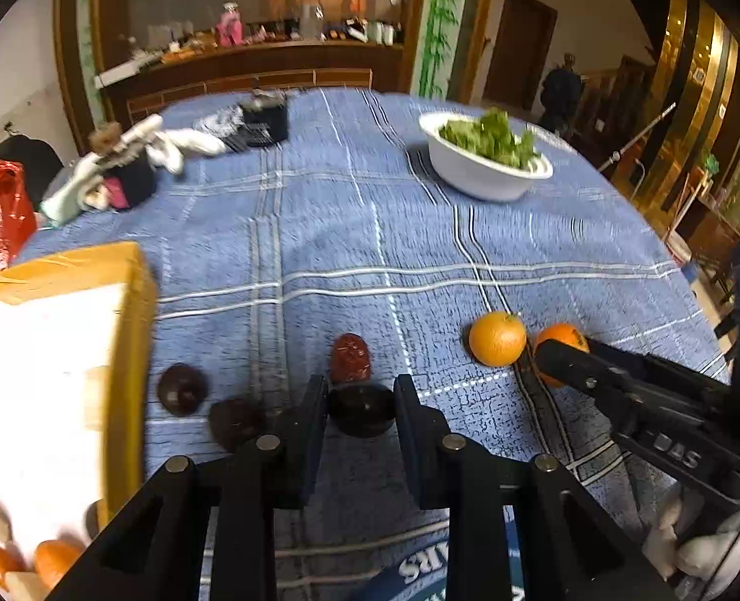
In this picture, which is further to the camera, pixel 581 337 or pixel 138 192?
pixel 138 192

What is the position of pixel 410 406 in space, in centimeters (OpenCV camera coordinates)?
(1.3, 3.5, 9.6)

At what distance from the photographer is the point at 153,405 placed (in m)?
0.129

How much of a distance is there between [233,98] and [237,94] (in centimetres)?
2.5

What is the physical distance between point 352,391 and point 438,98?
135.9 cm

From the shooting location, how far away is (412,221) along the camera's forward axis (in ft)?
0.733

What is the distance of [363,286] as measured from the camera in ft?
0.633

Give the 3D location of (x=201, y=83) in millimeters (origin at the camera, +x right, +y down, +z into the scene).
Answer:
(-578, -761, 746)

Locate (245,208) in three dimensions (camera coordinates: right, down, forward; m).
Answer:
(-0.104, -0.078, 0.234)

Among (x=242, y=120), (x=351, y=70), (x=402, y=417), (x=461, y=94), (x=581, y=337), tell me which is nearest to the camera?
(x=402, y=417)

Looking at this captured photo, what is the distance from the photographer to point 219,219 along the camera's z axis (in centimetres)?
22.3

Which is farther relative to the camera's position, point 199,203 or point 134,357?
point 199,203

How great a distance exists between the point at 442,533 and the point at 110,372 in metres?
0.170

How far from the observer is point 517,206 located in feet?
0.924

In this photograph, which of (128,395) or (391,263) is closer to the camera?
(128,395)

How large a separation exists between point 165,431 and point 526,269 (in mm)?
275

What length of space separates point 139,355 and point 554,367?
0.724 feet

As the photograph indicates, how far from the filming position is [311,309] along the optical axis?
179mm

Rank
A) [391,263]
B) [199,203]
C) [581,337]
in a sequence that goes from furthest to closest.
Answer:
[199,203], [391,263], [581,337]

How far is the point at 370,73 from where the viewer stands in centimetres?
86.0

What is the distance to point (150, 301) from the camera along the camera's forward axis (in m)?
0.157

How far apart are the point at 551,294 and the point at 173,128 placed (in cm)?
53.9

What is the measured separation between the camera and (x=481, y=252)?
0.761 feet
